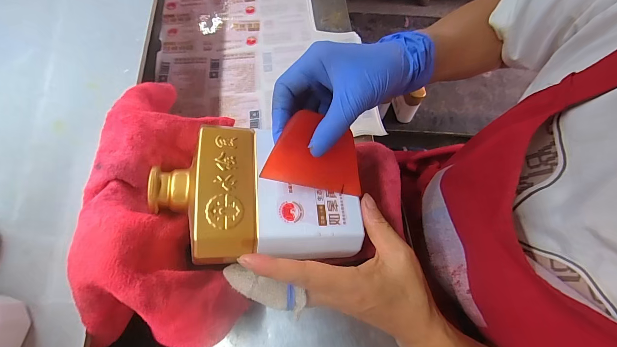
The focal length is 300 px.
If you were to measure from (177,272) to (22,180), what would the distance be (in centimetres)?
15.2

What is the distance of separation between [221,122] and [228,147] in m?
0.067

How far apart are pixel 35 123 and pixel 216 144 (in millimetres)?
171

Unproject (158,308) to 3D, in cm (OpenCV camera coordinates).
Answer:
(-10.4, 9.4, 20.7)

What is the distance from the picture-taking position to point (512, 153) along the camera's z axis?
8.96 inches

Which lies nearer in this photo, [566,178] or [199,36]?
[566,178]

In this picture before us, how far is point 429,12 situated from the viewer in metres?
1.456

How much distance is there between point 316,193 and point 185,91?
0.290 meters

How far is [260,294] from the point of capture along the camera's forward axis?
0.217 metres

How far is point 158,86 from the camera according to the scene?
304 millimetres

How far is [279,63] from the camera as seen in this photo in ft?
1.461

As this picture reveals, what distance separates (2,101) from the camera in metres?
0.275

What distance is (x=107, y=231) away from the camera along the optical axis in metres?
0.195

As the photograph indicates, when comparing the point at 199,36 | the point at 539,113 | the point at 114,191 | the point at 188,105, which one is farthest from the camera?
the point at 199,36

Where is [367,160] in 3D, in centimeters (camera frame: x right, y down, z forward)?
(6.4, -1.3, 31.9)

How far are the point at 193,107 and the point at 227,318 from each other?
0.934 feet

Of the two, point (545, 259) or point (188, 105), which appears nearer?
point (545, 259)

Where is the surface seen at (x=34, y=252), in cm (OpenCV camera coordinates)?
(-20.6, 5.9, 22.4)

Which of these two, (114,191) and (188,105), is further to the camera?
(188,105)

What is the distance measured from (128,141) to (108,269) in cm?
9.4

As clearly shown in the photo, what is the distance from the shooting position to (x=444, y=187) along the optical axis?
12.38 inches

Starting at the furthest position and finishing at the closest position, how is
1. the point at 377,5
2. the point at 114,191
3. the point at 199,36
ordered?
the point at 377,5
the point at 199,36
the point at 114,191

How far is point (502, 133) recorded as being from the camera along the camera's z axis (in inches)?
9.67
